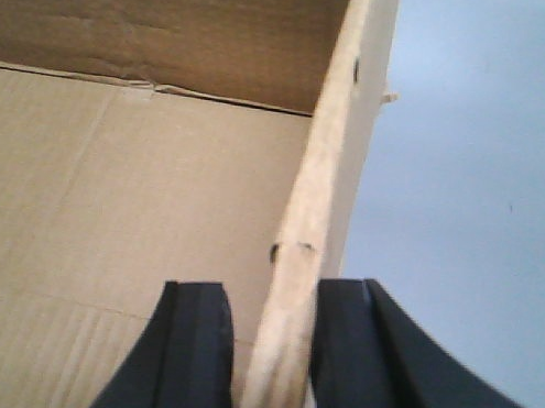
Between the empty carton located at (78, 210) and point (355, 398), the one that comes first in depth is point (355, 398).
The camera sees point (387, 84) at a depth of forty centimetres.
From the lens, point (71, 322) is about twenty-nine centimetres away.
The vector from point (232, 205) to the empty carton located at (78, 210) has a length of nine centimetres.
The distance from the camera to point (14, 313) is thirty centimetres.
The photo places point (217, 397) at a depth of eight centimetres.
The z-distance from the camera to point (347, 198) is eighteen centimetres.
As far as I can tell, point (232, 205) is thirty-two centimetres from the camera.
